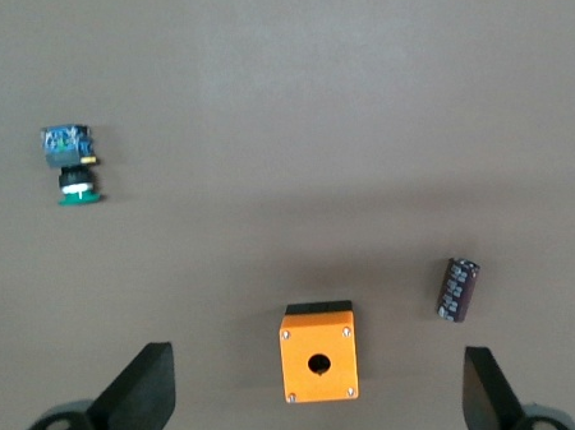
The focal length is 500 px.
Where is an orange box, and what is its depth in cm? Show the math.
Position in the image: (317, 333)
Edges: (315, 304), (321, 399)
Size in the image = sqrt((321 - 315)^2 + (399 - 304)^2) = 95 px
True size: about 9.3 cm
Depth = focal length * true size / size in the image = 500 * 9.3 / 95 = 48.9 cm
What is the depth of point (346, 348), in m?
0.478
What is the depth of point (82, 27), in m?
0.488
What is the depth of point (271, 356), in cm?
54.4
